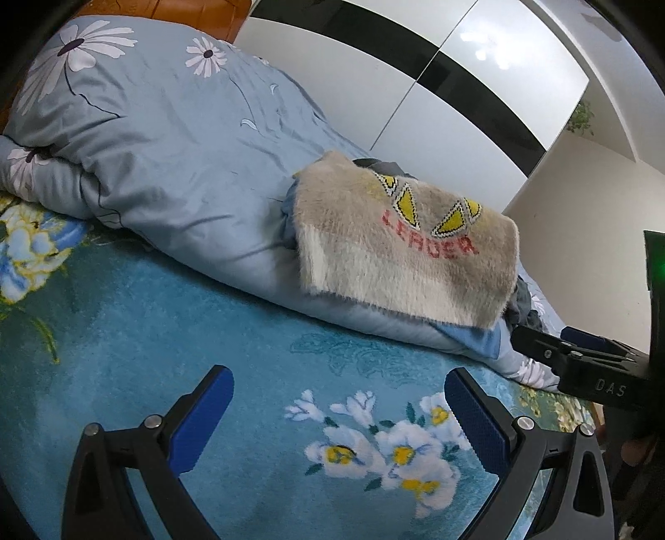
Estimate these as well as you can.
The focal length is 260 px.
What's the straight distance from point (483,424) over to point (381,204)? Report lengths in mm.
Close to 231 mm.
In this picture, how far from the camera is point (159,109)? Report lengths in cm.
It's about 25.4 cm away.
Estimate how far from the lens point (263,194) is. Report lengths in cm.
Looks like 27.8 cm.
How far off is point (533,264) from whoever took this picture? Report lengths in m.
Roughly 2.292 m.
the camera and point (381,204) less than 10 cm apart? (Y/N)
N
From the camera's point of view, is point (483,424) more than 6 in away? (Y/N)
N
